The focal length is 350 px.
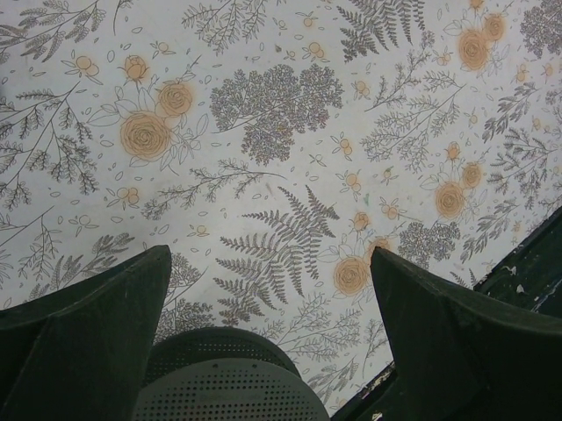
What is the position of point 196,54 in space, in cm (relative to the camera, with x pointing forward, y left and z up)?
(29.7, 6.8, 13.8)

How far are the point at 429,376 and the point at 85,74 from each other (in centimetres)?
30.6

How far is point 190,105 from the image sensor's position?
0.298 m

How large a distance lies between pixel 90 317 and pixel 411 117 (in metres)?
0.363

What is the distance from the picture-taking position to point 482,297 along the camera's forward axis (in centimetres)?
9.3

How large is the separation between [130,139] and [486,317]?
28.2cm

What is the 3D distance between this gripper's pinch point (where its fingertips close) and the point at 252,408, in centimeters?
17.2

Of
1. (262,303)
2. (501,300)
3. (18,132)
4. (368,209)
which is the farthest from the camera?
(501,300)

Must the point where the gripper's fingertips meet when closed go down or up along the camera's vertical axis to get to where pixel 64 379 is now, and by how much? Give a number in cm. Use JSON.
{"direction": "down", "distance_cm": 1.8}

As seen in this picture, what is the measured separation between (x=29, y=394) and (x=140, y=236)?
237 mm

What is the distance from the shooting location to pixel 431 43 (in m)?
0.368

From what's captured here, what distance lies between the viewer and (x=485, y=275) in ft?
1.351

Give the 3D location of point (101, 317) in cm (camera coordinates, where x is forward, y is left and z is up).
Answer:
(9.0, 4.6, -2.8)

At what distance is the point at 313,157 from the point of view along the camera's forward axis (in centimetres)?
33.5

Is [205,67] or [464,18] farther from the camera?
[464,18]

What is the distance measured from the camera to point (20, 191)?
0.265 metres

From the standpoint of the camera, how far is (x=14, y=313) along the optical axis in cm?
7.6

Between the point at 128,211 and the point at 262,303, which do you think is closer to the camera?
the point at 128,211

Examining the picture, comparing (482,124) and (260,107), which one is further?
(482,124)

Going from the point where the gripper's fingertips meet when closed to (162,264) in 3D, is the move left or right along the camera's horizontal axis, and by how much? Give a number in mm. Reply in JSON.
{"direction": "left", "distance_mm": 44}

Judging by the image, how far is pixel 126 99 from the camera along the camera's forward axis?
0.283m

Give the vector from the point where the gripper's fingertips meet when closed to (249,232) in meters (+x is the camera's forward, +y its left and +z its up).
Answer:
(0.171, 0.021, 0.000)

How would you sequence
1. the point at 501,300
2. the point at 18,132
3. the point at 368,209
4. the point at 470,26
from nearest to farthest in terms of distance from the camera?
1. the point at 18,132
2. the point at 368,209
3. the point at 470,26
4. the point at 501,300

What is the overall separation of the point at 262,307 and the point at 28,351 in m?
0.276

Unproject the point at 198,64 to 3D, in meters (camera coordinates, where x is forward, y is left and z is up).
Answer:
(0.298, 0.066, 0.130)

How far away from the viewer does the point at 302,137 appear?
1.084 ft

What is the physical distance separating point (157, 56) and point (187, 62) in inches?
0.97
